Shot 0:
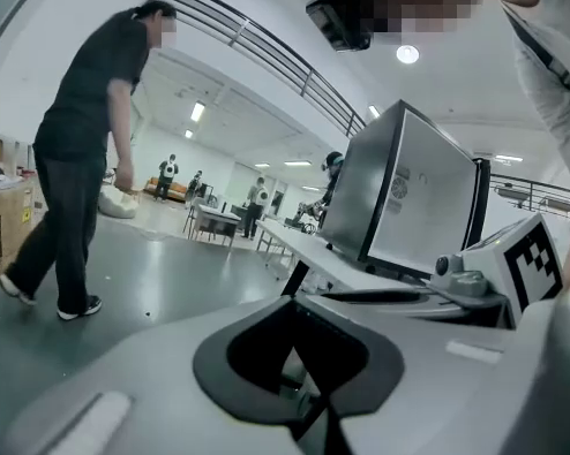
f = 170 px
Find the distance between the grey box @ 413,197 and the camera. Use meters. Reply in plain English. About 0.61 m.
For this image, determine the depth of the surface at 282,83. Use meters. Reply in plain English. About 2.34 m.
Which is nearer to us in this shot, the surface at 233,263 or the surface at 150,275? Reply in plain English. The surface at 150,275 is nearer.
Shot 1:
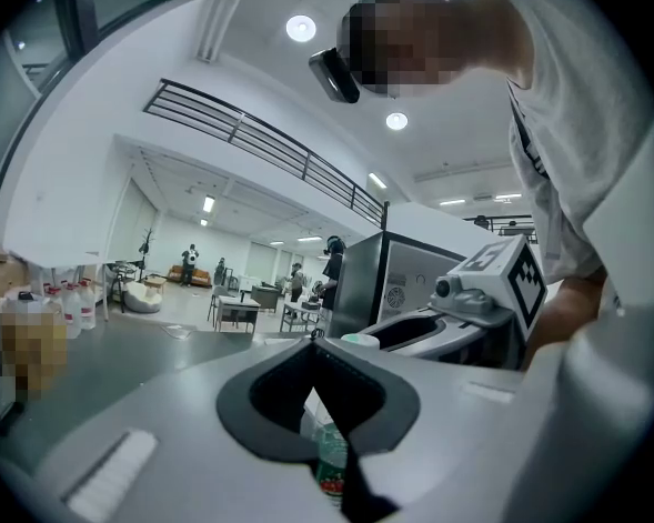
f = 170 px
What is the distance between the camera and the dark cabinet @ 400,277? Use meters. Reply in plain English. That's 0.68 m.
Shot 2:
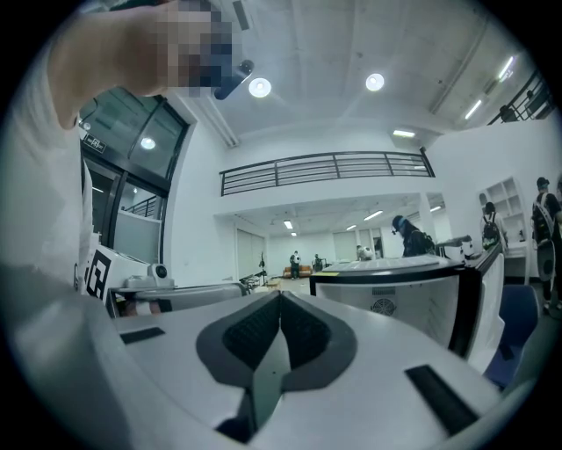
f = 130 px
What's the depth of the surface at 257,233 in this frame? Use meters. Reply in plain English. I'd say 6.56 m.
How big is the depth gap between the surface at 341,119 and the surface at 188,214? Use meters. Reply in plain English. 0.95 m more distance.
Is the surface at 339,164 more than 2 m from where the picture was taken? yes
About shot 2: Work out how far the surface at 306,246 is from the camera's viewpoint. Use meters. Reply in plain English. The depth is 7.38 m.
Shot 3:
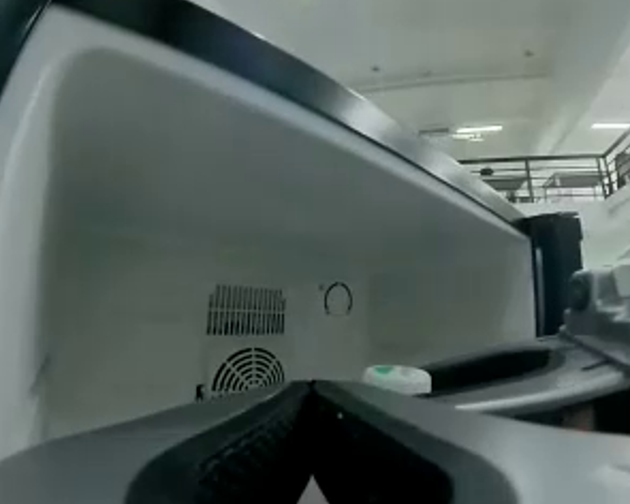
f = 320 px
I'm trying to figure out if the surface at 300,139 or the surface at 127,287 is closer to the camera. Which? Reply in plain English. It looks like the surface at 300,139 is nearer.
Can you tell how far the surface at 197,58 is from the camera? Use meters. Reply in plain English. The camera is 0.09 m from the surface at 197,58.
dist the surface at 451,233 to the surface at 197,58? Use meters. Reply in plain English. Looks like 0.23 m.
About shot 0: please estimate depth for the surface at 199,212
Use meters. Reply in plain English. About 2.45 m from the camera.
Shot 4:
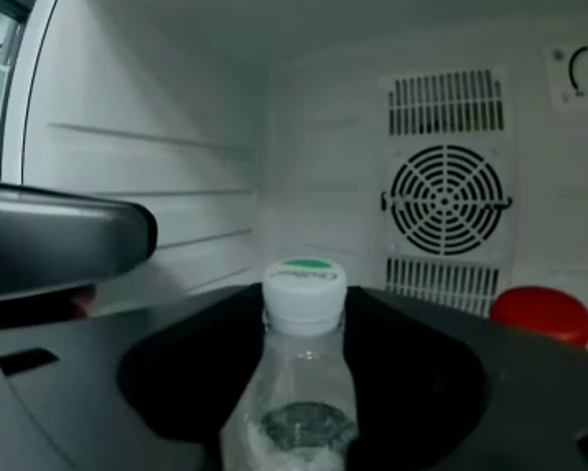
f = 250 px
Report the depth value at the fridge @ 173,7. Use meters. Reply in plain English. 0.12 m or so.
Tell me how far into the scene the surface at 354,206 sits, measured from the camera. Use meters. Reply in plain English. I'd estimate 0.21 m.
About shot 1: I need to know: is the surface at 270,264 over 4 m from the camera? yes
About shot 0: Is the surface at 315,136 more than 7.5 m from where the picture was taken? no
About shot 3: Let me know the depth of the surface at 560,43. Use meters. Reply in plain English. Maybe 4.44 m.
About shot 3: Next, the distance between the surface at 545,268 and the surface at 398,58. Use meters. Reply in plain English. 6.67 m
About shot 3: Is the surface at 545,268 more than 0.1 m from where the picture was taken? yes
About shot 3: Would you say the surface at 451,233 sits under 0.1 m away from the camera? no
